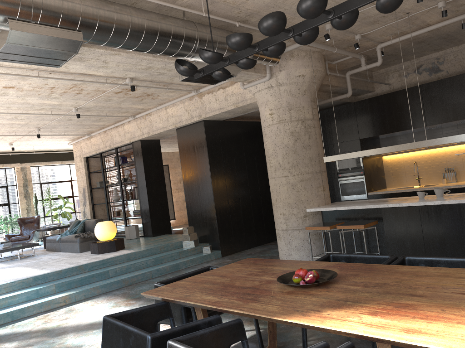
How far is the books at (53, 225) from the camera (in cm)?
1097.7
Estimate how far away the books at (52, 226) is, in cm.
1100.7
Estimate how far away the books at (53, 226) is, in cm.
1101.7
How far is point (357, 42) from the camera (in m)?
6.824
